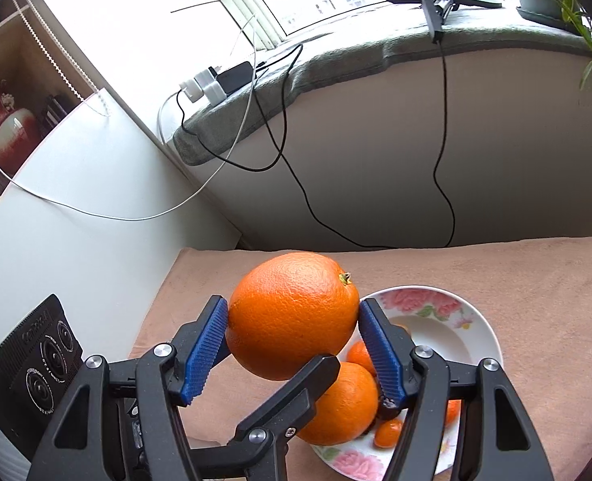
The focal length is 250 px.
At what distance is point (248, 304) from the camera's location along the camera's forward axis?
0.104 m

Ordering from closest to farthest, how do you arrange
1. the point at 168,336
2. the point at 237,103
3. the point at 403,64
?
the point at 403,64
the point at 237,103
the point at 168,336

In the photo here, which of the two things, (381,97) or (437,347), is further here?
(381,97)

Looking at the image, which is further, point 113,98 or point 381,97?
point 113,98

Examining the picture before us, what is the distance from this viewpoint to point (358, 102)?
0.879 ft

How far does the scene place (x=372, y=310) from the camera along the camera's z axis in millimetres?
99

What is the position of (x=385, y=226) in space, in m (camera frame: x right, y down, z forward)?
(0.162, -0.024, 0.432)

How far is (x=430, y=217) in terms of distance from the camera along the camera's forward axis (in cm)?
37.4

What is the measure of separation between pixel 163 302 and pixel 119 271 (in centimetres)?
10.7

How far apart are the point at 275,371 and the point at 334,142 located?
30.4 centimetres

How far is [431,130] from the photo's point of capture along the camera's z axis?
0.260 meters

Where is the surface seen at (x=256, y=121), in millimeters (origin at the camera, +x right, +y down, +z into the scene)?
(-58, -176, 336)

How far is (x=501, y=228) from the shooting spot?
0.326 m

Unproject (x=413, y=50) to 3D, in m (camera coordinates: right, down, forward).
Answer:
(0.130, -0.206, 0.190)

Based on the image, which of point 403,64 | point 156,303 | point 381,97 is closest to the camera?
point 403,64

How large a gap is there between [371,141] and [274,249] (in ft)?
1.367

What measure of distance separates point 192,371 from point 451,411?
189 mm

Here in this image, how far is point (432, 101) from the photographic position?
0.229 m

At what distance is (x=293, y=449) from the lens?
183 millimetres

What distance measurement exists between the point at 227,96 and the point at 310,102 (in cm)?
16.9

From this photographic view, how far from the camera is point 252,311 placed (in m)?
0.102

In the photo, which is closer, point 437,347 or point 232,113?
point 437,347

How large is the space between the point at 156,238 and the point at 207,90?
306mm
